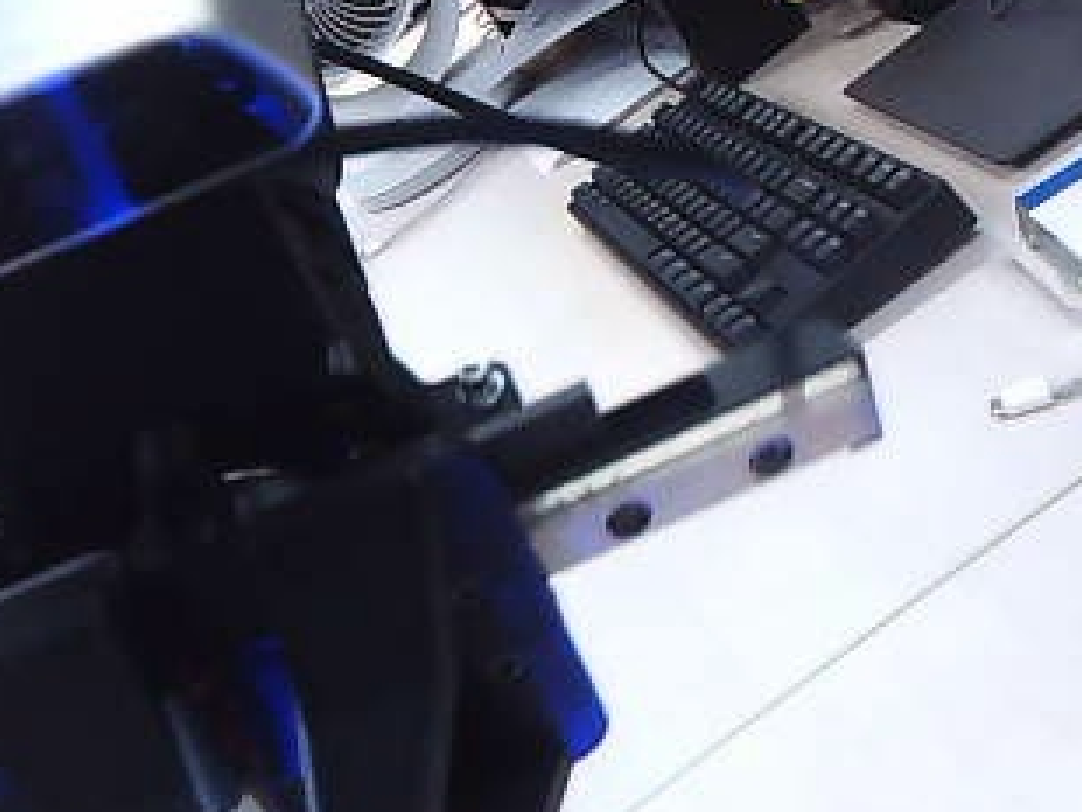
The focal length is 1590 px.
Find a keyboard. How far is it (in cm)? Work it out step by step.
Location: (817, 225)
Endpoints: (678, 307), (848, 136)
Apparent size = √((848 − 678)² + (307 − 136)²) = 241 px
True size ≈ 12.7 cm
Depth = focal length × true size ÷ apparent size = 1590 × 12.7 ÷ 241 = 83.8 cm
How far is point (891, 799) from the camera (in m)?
0.530
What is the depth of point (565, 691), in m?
0.207
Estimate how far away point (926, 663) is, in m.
0.572
